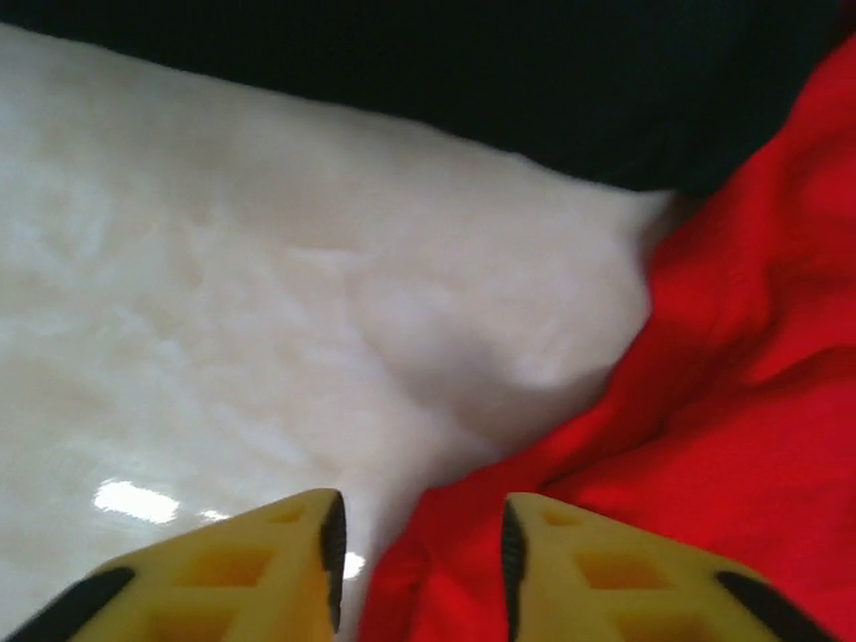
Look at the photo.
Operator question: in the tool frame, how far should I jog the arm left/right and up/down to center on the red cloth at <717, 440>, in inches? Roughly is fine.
The gripper should go 3 in to the right and 1 in down.

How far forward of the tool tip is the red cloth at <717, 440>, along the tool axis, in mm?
Looks like 56 mm.

